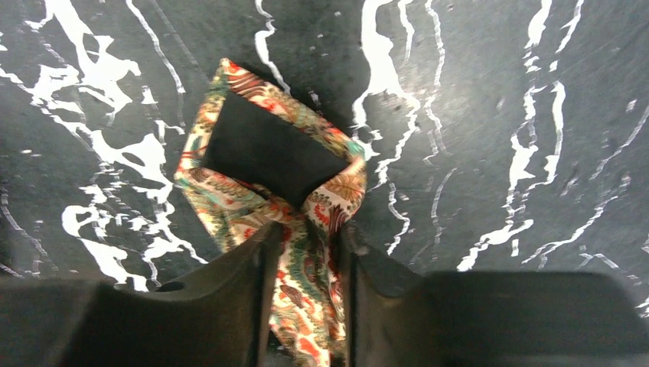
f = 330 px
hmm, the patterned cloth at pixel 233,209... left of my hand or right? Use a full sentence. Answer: Compared with the jaws, the patterned cloth at pixel 233,209 is off to the left.
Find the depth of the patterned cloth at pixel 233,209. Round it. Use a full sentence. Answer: Relative to the camera, the patterned cloth at pixel 233,209 sits at a depth of 0.14m.
